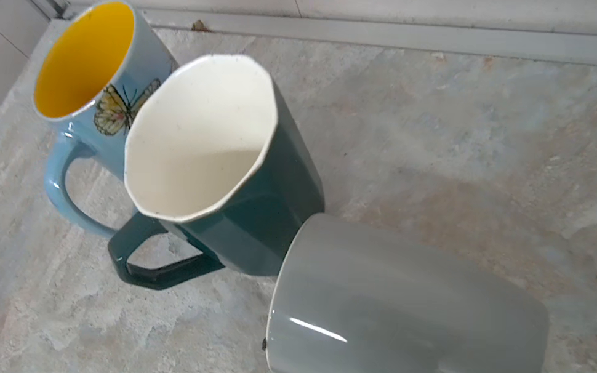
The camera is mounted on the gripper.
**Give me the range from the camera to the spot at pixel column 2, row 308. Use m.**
0.349m

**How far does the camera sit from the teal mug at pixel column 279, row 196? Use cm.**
19.6cm

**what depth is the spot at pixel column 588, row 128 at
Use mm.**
253mm

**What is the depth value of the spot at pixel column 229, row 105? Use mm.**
215mm

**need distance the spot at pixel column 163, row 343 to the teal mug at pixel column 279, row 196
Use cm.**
15.6cm

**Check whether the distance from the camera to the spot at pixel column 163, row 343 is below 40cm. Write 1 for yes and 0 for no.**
1

